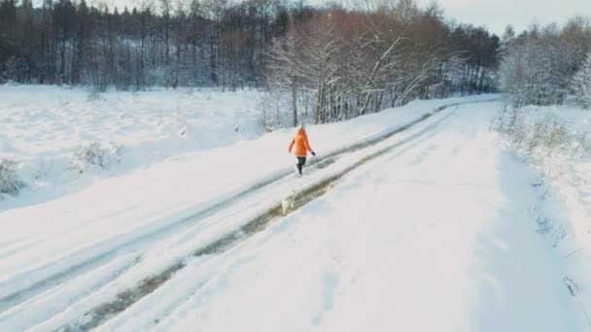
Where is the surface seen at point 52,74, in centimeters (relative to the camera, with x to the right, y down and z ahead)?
(-2661, -1008, 4003)

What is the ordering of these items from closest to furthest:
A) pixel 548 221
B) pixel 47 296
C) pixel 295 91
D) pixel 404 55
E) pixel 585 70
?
pixel 47 296
pixel 548 221
pixel 295 91
pixel 404 55
pixel 585 70

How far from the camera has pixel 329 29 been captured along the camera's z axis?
20.6m

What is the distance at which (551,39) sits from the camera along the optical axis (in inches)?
1812

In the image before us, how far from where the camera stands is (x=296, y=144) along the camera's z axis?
9648 mm

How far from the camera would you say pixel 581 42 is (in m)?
42.6

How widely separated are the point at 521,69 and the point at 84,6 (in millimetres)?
53142

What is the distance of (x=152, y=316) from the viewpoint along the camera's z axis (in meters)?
4.07

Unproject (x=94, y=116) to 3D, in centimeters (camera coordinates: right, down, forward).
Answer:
(-1026, -256, 1864)

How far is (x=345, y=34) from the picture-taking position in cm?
2295

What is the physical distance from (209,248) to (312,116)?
21609 mm

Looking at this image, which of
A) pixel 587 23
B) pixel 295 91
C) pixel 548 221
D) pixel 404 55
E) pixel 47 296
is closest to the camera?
pixel 47 296

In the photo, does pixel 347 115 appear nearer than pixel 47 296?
No

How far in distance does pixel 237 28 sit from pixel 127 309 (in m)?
53.0

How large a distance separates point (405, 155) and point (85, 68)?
139 ft

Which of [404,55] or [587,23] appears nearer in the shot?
[404,55]

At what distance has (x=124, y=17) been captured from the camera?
51812 mm

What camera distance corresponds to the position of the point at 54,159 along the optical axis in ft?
39.4

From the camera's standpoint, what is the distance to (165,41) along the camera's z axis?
5081 centimetres

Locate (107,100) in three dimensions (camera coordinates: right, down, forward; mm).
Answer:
(-12333, -4302, 23922)

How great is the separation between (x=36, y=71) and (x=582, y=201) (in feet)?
154

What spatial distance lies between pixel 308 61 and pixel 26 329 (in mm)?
20143

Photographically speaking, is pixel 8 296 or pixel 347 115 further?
pixel 347 115
